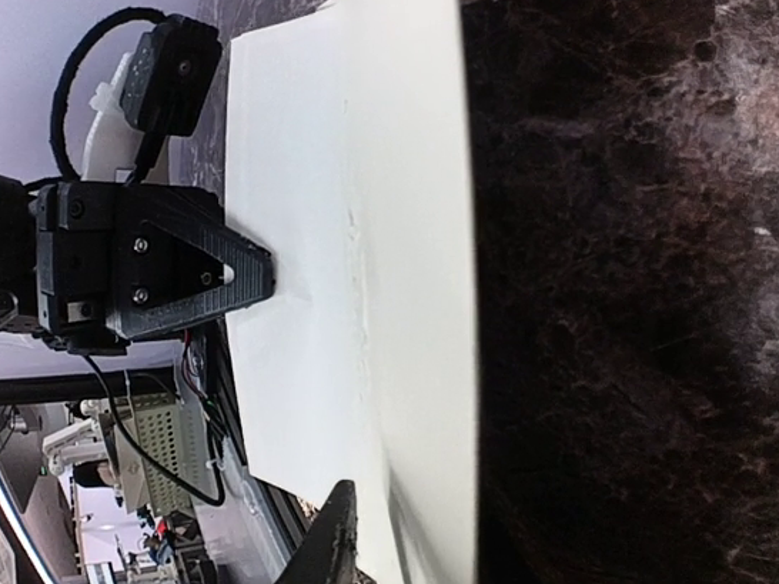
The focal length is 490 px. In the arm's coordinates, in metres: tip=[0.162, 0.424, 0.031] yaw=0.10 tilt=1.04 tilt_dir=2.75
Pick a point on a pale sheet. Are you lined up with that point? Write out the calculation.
Pale sheet: at (347, 264)
Going straight down, the gripper lands at: (484, 471)
Error right in the image ≈ -0.054 m
Error up in the image ≈ 0.047 m
Image right, in the arm's axes = (cos(yaw), sin(yaw)) = (cos(0.10), sin(0.10)) = (0.995, 0.100)
Image up, in the arm's axes = (-sin(yaw), cos(yaw)) = (-0.100, 0.995)
Move = error right × image right + error up × image up = -0.054 × (0.995, 0.100) + 0.047 × (-0.100, 0.995) = (-0.058, 0.041) m
Target = tip + move = (0.162, 0.424) + (-0.058, 0.041) = (0.104, 0.465) m
Length of the move = √((-0.058)² + 0.041²) = 0.071 m
Lined up (within 0.02 m)? 0.071 ≥ 0.02, so no
